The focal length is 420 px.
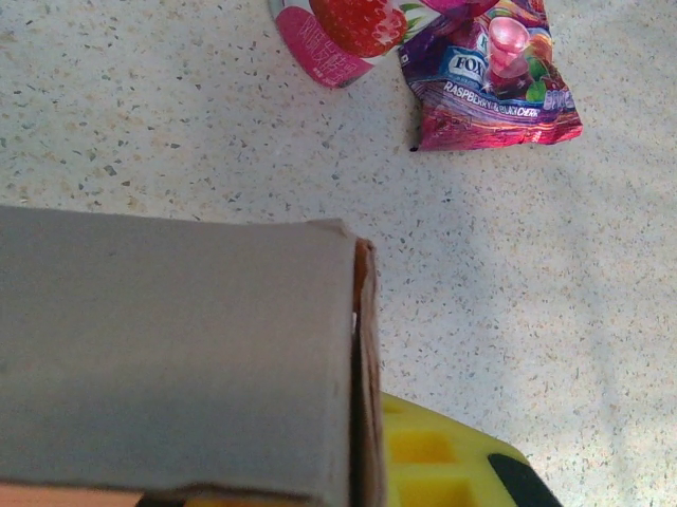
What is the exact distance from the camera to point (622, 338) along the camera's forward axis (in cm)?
30.7

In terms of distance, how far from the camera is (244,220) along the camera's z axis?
0.624ft

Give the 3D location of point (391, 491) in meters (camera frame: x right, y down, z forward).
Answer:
(0.007, 0.031, 0.055)

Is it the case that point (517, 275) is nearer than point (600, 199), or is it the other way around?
point (517, 275)

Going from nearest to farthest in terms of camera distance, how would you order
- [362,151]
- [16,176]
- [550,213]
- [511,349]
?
[16,176] < [362,151] < [511,349] < [550,213]

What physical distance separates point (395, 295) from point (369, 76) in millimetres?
124

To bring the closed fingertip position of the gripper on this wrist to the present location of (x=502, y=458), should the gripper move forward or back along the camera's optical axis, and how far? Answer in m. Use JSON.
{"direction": "back", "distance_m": 0.031}

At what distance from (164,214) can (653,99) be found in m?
0.431

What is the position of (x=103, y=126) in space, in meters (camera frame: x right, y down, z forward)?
(-0.097, -0.054, 0.169)

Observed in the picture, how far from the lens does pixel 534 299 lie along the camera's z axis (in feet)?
0.885

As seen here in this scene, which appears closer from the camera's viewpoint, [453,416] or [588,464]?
[453,416]

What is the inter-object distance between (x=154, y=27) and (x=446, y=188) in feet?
0.563

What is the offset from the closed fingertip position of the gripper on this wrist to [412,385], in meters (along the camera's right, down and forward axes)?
(0.037, 0.033, 0.126)

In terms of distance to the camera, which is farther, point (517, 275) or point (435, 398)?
point (517, 275)

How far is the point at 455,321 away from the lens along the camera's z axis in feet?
0.780

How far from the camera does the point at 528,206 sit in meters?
0.279

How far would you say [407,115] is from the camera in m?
0.242

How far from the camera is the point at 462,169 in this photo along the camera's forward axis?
25.6 cm

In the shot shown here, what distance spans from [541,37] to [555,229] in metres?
0.126

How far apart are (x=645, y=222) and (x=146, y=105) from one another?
0.379 m

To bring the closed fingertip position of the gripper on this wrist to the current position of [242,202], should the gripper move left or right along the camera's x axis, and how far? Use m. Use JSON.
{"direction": "left", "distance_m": 0.046}

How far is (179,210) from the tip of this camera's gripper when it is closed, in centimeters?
12.3

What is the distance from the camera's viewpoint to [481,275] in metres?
0.251

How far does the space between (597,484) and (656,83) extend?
0.353 metres

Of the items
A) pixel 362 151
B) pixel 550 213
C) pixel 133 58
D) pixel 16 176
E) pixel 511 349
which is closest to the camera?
pixel 16 176

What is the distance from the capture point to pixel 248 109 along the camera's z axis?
7.78 inches

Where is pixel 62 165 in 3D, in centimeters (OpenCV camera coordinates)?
(-10.8, -3.6, 16.0)
